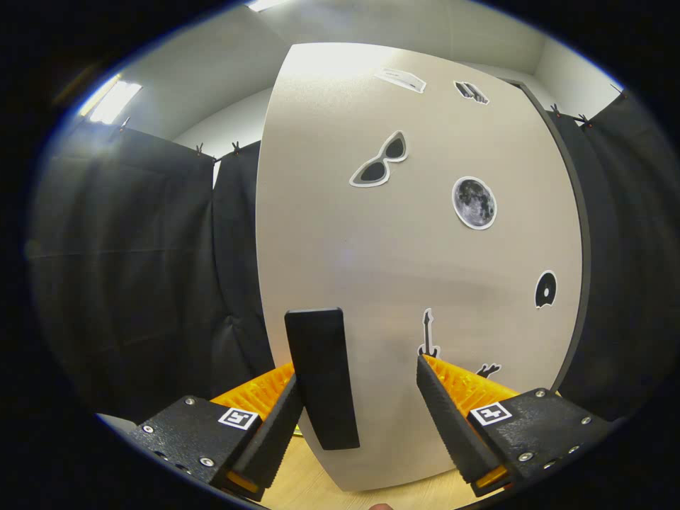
<question>Can you tell if the spot at x=225, y=372 is more than 50 inches away from the camera?</question>
<answer>no</answer>
<question>Can you tell if the spot at x=188, y=321 is more than 60 inches away from the camera?</question>
<answer>no</answer>
<question>Can you tell if the spot at x=224, y=341 is more than 20 inches away from the camera?</question>
<answer>yes</answer>
<question>Can you tell if the spot at x=180, y=286 is more than 20 inches away from the camera?</question>
<answer>yes</answer>
